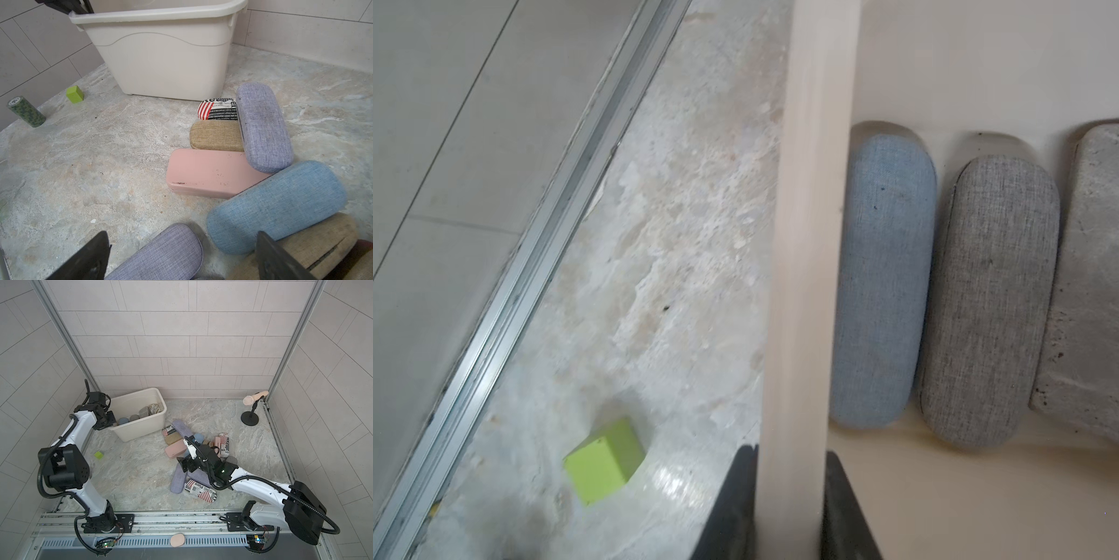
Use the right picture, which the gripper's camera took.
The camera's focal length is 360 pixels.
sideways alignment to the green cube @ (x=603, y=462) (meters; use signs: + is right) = -0.104
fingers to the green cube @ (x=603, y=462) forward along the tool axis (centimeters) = 7.7
